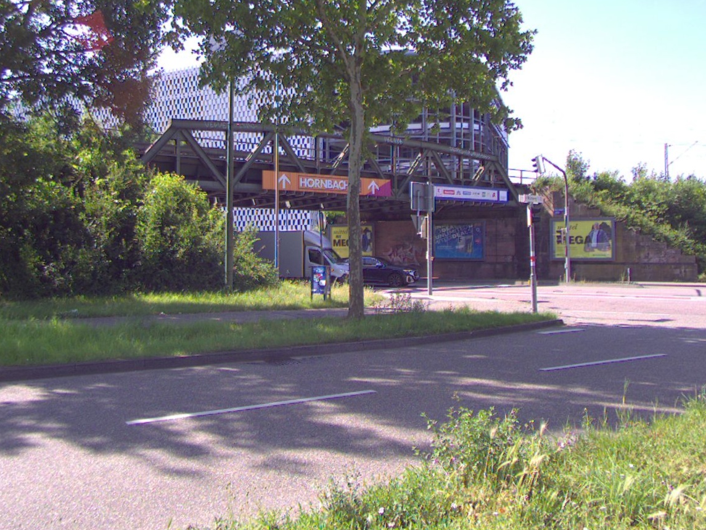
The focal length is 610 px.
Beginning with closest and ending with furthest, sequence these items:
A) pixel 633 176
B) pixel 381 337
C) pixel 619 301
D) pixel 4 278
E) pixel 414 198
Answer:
1. pixel 381 337
2. pixel 4 278
3. pixel 619 301
4. pixel 414 198
5. pixel 633 176

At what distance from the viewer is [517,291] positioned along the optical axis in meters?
27.4

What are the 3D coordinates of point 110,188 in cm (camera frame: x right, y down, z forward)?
(-910, -275, 2168)

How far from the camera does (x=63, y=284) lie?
18934 mm

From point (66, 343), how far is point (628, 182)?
4605cm

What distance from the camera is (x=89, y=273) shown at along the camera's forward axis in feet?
63.4

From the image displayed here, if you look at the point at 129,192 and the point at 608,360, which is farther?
the point at 129,192

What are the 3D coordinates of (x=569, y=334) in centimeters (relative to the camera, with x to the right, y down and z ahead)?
(429, 133, 1307)

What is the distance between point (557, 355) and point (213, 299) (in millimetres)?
10651

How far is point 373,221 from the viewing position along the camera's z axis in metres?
48.9

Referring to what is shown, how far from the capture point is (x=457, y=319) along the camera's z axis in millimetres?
13554

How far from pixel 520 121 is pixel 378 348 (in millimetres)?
7762

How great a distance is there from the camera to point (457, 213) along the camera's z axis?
4685 centimetres

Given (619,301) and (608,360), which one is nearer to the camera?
(608,360)

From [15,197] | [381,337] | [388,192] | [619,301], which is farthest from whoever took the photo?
[388,192]

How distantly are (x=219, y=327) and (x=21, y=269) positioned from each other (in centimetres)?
1069

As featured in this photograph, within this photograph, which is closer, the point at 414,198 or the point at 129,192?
the point at 129,192

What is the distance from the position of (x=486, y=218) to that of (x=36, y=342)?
133 feet

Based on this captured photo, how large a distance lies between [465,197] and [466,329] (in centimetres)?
3077

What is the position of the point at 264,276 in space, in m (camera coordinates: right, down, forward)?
(-3.54, 0.44, 23.80)

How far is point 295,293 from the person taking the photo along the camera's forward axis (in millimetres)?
20218

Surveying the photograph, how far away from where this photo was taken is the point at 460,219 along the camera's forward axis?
153 feet

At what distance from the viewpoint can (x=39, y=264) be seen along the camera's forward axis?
19.1 metres
